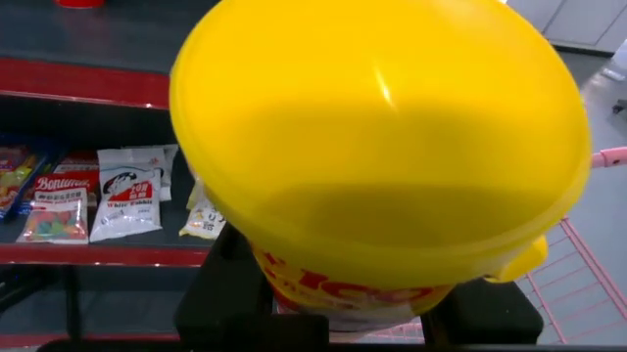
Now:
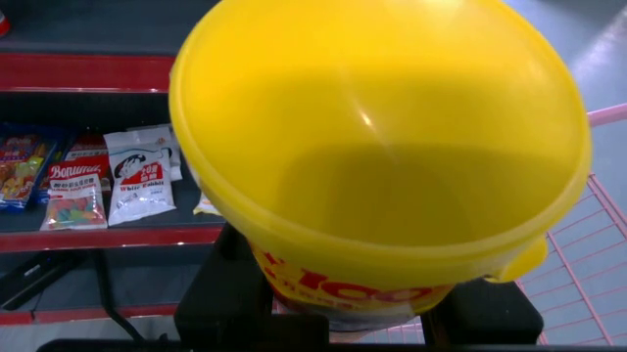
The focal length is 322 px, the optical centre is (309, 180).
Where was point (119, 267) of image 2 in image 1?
[91, 289]
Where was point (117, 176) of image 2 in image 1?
[105, 192]
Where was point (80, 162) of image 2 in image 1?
[69, 176]
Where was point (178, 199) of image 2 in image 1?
[165, 220]
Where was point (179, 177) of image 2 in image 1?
[168, 198]
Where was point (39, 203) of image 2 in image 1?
[20, 214]
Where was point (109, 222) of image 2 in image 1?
[90, 238]
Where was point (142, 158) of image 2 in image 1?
[133, 176]
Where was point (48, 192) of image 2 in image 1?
[31, 203]
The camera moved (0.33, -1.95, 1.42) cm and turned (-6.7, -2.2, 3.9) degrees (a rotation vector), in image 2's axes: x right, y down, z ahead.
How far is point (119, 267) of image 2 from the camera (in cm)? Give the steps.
In image 1: (91, 289)
Lens distortion: small
Corrected for the turn = (91, 289) rotated by (6.7, 2.2, -3.9) degrees = (122, 260)
Shift in y = 260 - 267 = -7 px, too small to triangulate
Depth by eye: about 103.0 cm
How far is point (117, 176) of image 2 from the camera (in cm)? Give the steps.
In image 1: (105, 192)
Lens distortion: small
Corrected for the turn = (105, 192) rotated by (6.7, 2.2, -3.9) degrees = (122, 168)
Shift in y = 168 - 176 = -8 px, too small to triangulate
Depth by eye: about 70.3 cm
